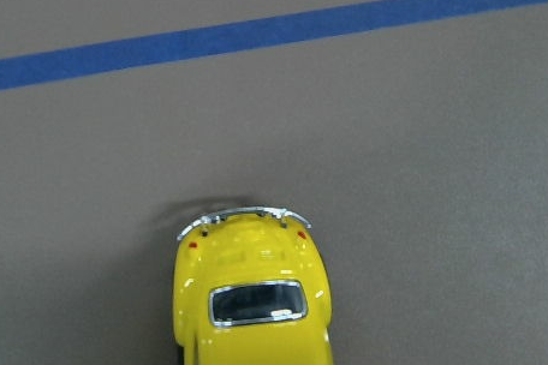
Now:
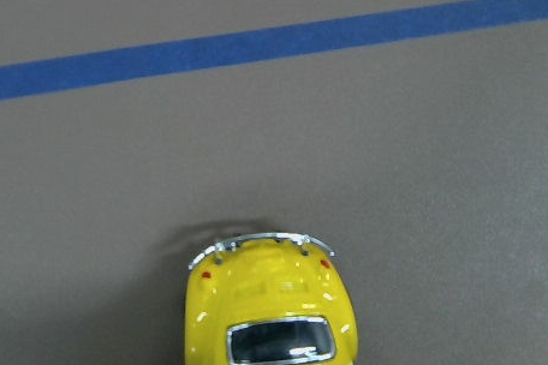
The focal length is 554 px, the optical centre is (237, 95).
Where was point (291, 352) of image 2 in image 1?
[267, 312]
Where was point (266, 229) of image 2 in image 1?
[249, 205]
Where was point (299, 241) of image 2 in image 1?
[278, 215]
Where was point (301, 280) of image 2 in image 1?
[279, 249]
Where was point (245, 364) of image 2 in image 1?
[228, 322]
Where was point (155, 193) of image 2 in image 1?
[148, 173]
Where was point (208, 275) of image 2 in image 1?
[195, 245]
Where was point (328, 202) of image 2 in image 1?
[308, 180]
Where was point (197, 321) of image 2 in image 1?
[185, 286]
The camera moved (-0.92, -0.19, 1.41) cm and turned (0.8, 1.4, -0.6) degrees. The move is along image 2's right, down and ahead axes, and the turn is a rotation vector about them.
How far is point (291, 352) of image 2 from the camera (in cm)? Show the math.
Match in image 1: (267, 312)
Lens distortion: small
With the camera's turn undone = (267, 312) rotated by (-0.8, -1.4, 0.6) degrees = (251, 321)
Disparity in x = 251 - 291 = -40 px
Pixels from centre = 251 - 237 = 14 px
Depth = (focal length * move right - pixels from centre * move ahead) / disparity = (554 * (-0.92) - 14 * 1.41) / (-40) = (-509.68 - 19.74) / (-40) = -529.42 / (-40) = 13.2 cm
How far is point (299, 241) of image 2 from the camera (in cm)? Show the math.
Match in image 1: (278, 215)
Lens distortion: small
With the camera's turn undone = (278, 215) rotated by (-0.8, -1.4, 0.6) degrees = (263, 223)
Disparity in x = 263 - 299 = -36 px
Pixels from centre = 263 - 237 = 26 px
Depth = (focal length * move right - pixels from centre * move ahead) / disparity = (554 * (-0.92) - 26 * 1.41) / (-36) = (-509.68 - 36.66) / (-36) = -546.34 / (-36) = 15.2 cm
